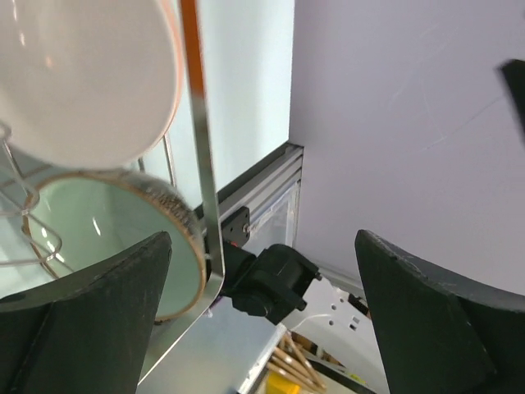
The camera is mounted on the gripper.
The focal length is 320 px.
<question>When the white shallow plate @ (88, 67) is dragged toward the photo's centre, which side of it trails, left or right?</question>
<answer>Left</answer>
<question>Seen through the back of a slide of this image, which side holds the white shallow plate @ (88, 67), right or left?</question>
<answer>Right</answer>
